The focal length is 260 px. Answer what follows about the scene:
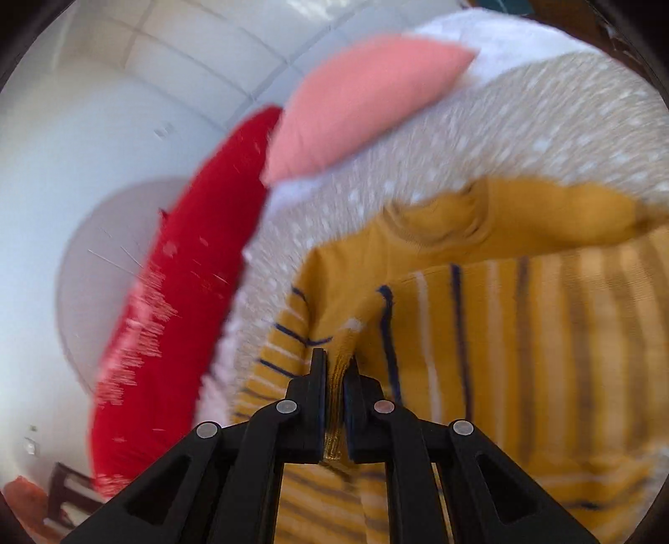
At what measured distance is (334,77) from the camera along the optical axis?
1.182 ft

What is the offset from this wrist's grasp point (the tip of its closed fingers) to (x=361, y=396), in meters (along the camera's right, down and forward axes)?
(0.010, 0.002, -0.044)

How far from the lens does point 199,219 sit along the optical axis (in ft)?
1.780

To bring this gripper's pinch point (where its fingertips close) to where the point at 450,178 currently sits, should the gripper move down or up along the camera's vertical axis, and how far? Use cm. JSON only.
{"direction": "up", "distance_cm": 16.8}

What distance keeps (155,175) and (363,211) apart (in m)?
1.593

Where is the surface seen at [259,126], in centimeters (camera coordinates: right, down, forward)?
(-27.4, -61.7, 82.0)

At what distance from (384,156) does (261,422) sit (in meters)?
0.423

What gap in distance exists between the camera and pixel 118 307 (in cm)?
96.8

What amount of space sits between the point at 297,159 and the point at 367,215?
189 millimetres

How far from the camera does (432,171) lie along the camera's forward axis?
0.295m

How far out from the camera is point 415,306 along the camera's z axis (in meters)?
0.137

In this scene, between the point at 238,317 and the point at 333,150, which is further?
the point at 238,317

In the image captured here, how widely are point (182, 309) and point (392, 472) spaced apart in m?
0.524

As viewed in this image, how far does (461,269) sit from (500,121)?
289 millimetres

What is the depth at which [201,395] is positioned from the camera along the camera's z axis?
469 millimetres

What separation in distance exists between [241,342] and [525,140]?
53.8 centimetres

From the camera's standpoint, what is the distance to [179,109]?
4.687ft

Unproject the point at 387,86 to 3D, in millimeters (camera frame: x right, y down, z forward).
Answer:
(87, -306, 297)

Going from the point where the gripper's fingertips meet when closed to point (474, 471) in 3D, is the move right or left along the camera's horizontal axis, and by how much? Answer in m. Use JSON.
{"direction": "right", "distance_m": 0.035}

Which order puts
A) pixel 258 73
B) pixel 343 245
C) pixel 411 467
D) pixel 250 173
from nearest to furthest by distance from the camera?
pixel 411 467 → pixel 343 245 → pixel 250 173 → pixel 258 73

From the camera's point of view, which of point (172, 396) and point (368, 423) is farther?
point (172, 396)

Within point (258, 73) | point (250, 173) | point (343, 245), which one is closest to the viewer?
point (343, 245)

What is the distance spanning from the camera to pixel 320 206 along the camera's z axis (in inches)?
17.54

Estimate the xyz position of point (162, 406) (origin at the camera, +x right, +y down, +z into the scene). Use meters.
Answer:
(-0.373, 0.264, 0.434)

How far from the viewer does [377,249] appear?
288 millimetres

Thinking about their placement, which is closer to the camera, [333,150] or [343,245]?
[343,245]

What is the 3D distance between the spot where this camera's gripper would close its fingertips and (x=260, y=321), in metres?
0.315
